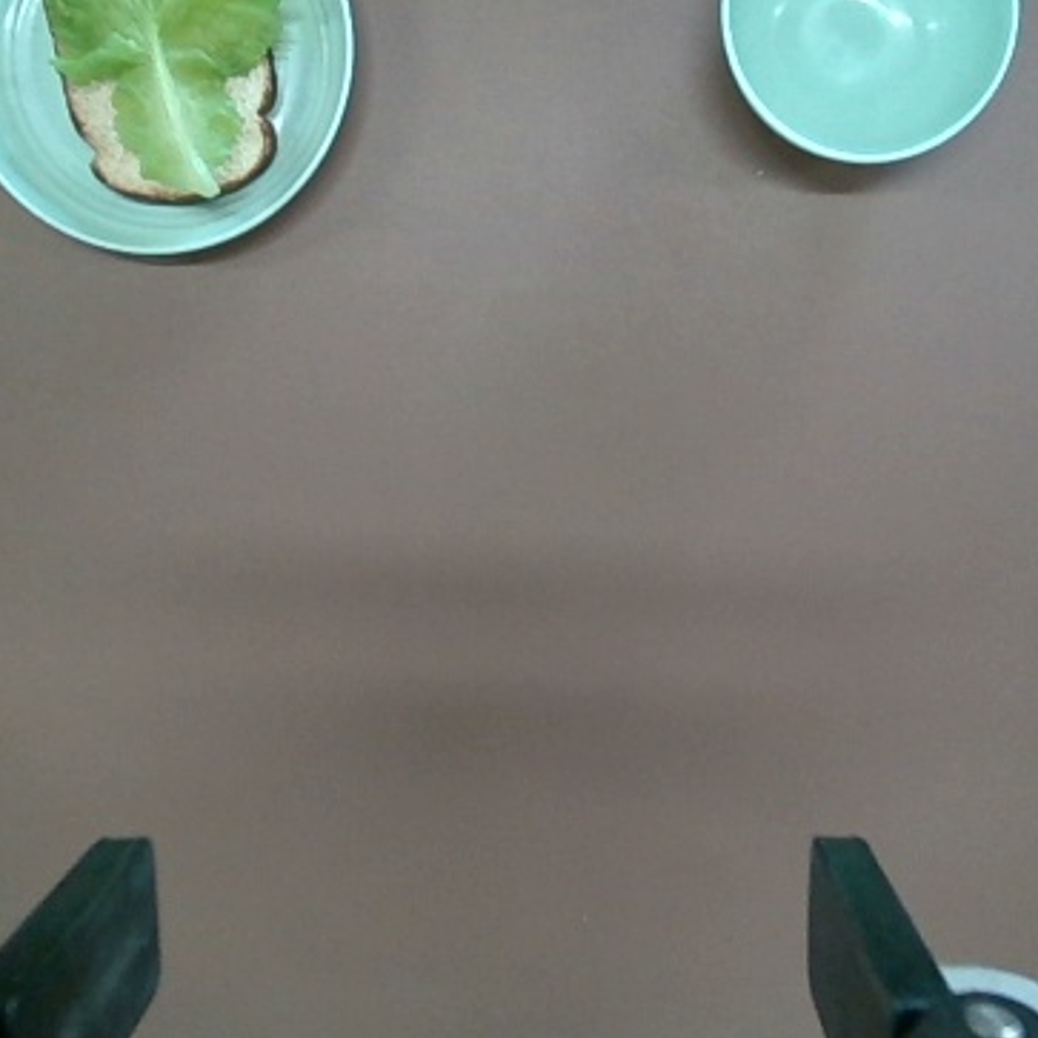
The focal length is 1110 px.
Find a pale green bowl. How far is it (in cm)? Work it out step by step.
Pixel: (873, 4)
Edges: (722, 10), (1019, 10)
Apparent size = 1019 - 722 = 297 px
Actual size ≈ 13.7 cm
Depth = focal length · actual size / apparent size = 1110 · 13.7 / 297 = 51.2 cm
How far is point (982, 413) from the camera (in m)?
0.564
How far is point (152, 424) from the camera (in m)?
0.576
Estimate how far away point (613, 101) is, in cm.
55.5
